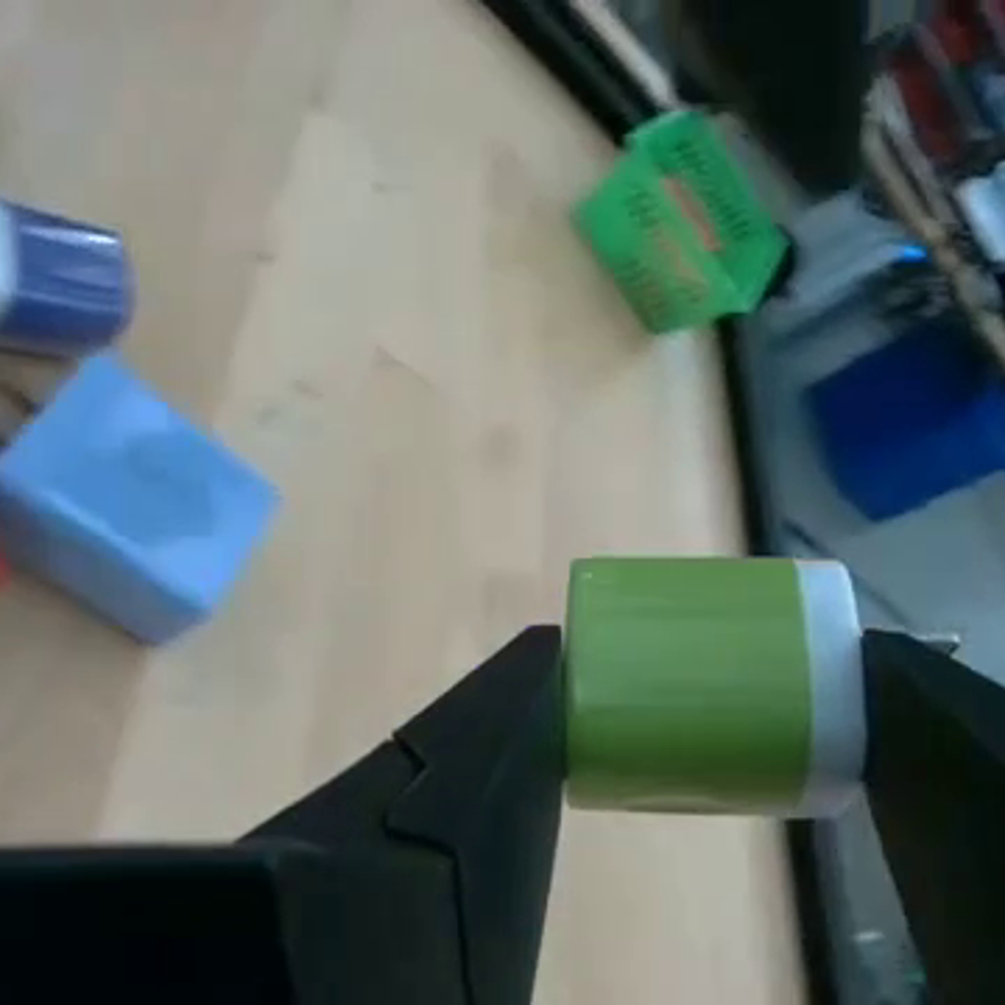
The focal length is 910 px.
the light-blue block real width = 5 centimeters
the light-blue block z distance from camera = 20 centimeters
